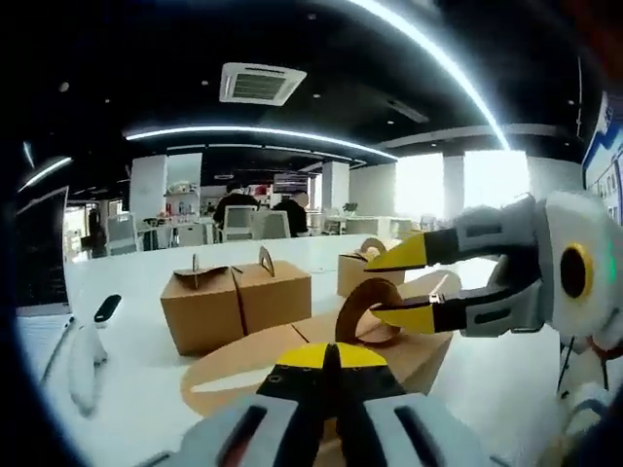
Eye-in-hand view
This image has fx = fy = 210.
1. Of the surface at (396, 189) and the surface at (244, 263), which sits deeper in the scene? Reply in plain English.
Of the surface at (396, 189) and the surface at (244, 263), the more remote from the camera is the surface at (396, 189).
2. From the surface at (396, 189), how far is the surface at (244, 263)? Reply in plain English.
The real-world distance between the surface at (396, 189) and the surface at (244, 263) is approximately 5.07 meters.
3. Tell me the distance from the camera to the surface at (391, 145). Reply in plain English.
Looking through the camera, the surface at (391, 145) is about 4.19 meters away.
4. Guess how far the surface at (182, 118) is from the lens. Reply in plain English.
Measured from the camera, the surface at (182, 118) is 2.25 meters away.
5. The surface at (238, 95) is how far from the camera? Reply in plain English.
From where the picture was taken, the surface at (238, 95) is about 1.90 meters away.
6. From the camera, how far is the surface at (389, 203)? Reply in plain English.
The picture puts the surface at (389, 203) at a depth of 5.17 meters.
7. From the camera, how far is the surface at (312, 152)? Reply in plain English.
The picture puts the surface at (312, 152) at a depth of 4.83 meters.
